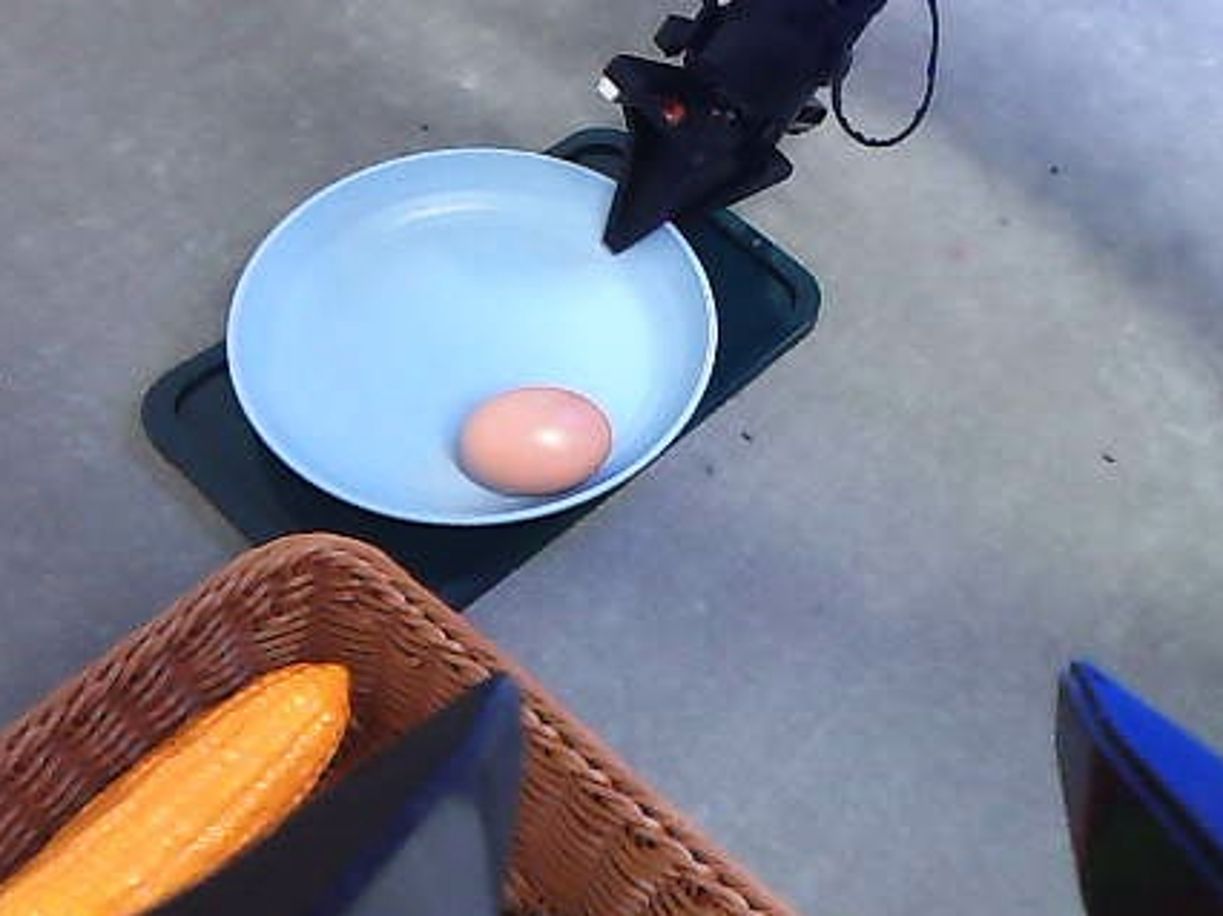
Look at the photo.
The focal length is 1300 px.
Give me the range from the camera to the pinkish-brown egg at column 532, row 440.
The z-distance from the camera to the pinkish-brown egg at column 532, row 440 is 0.517 meters.

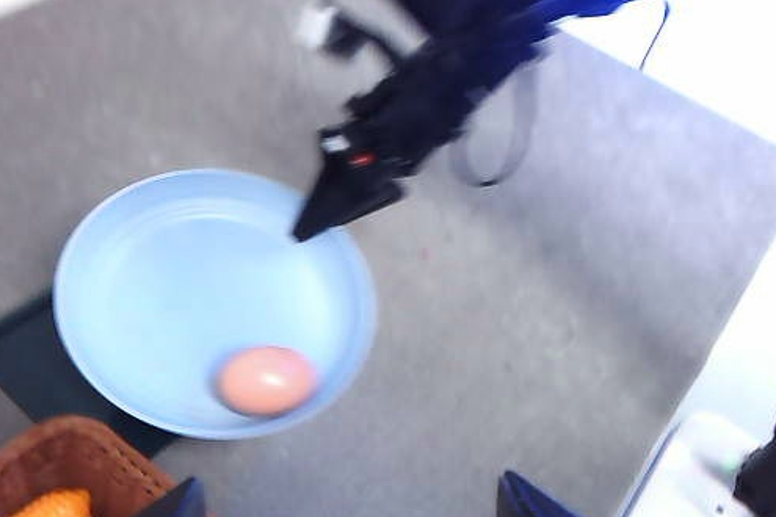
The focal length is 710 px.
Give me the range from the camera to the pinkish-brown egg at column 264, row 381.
The z-distance from the camera to the pinkish-brown egg at column 264, row 381 is 0.497 meters.

